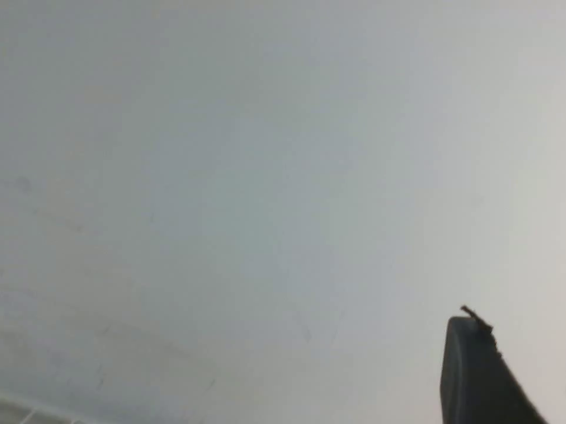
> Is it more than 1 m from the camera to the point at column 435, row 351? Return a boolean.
False
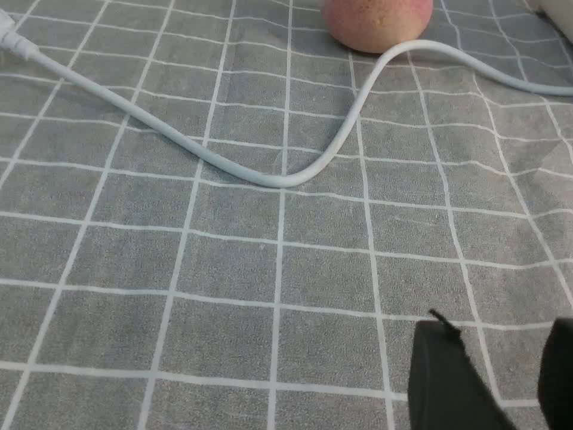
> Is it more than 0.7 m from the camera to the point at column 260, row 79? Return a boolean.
False
